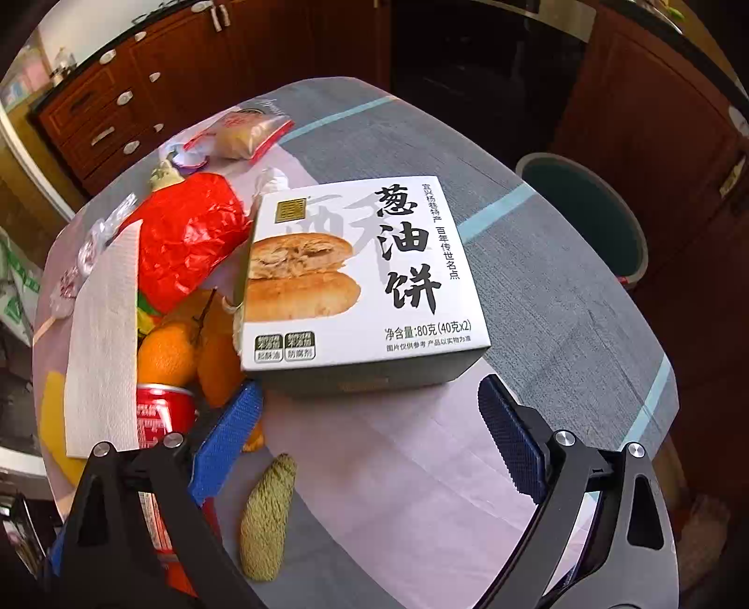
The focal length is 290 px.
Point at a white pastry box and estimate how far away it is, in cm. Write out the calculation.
Pixel: (365, 276)
Endpoints: (242, 300), (471, 273)
Size in the image = sqrt((471 - 242)^2 + (300 - 273)^2) = 231 px
Physical size ≈ 9.7 cm
Depth = focal length * physical size / size in the image = 290 * 9.7 / 231 = 12.2 cm
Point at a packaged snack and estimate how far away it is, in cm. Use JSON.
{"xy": [243, 133], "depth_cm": 23.6}
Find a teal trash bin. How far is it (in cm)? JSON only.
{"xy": [585, 215], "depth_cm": 38.0}
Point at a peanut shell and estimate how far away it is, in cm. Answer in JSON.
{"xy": [267, 515], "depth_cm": 11.3}
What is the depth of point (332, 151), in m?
0.252
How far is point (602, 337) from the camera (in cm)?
16.4
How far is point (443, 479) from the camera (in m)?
0.134
